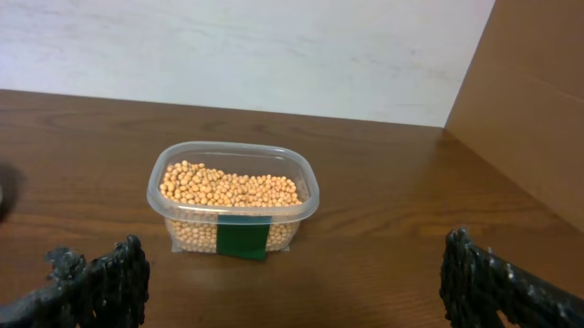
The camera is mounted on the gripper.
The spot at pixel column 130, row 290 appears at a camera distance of 8.8 cm.
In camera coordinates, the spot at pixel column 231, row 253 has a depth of 28.9 cm.
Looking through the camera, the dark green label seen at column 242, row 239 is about 27.6 cm away.
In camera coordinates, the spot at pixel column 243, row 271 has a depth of 28.2 cm.
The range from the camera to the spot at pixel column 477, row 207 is 44.5 cm.
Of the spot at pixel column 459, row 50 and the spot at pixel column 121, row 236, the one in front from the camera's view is the spot at pixel column 121, row 236.
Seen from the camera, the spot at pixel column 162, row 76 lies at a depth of 54.8 cm.
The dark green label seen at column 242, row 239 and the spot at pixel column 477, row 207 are 37.0 cm apart.
